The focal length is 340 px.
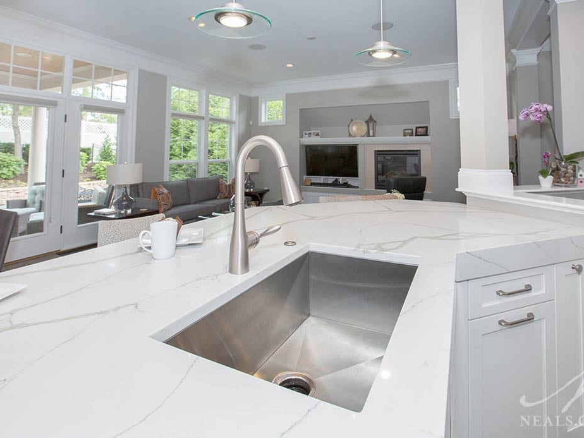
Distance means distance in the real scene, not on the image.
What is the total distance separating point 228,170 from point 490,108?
19.3 ft

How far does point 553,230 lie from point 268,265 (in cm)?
125

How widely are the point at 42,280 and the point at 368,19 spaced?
14.0 ft

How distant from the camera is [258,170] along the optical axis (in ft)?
24.0

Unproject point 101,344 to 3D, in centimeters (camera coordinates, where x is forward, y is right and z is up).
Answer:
(59, -33, -22)

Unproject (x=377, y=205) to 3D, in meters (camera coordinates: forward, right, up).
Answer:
(2.23, 0.58, 0.09)

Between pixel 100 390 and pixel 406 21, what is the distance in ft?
15.4

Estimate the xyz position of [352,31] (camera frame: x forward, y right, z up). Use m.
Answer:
(4.37, 0.80, 2.45)

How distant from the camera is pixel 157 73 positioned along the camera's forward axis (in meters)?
5.61

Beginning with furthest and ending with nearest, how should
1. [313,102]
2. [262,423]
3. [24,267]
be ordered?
1. [313,102]
2. [24,267]
3. [262,423]

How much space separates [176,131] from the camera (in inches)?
243

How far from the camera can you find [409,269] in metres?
1.10

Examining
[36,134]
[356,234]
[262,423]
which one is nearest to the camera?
[262,423]

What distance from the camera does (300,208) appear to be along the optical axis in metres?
2.17

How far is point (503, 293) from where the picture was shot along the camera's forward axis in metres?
1.18

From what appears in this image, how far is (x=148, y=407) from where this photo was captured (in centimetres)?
44

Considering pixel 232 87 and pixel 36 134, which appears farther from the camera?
pixel 232 87

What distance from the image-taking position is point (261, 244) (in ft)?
4.15

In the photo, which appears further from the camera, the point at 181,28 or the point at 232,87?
the point at 232,87

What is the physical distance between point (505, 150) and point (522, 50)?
329 centimetres

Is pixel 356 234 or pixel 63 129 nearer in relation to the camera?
pixel 356 234

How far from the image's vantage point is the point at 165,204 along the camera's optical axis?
5.08 meters

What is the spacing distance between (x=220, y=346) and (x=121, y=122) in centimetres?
534
